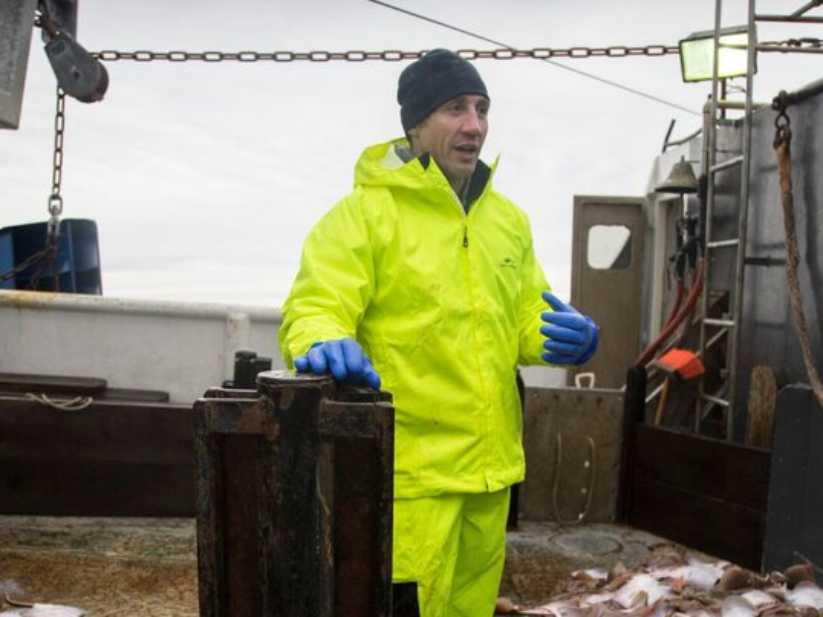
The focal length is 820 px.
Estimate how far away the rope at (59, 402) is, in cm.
450.0
